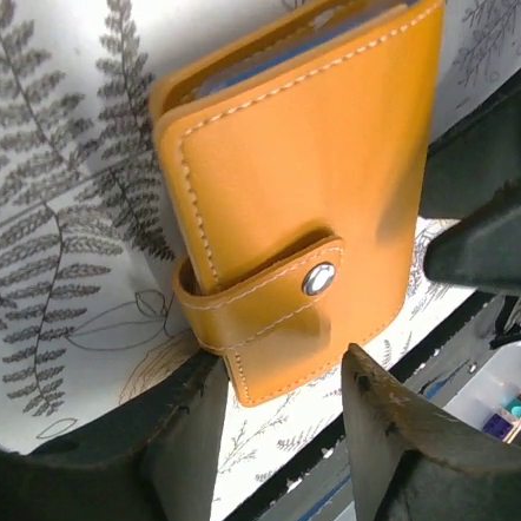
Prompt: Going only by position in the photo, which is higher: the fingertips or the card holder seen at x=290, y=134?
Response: The card holder seen at x=290, y=134.

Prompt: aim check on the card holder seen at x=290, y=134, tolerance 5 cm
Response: No.

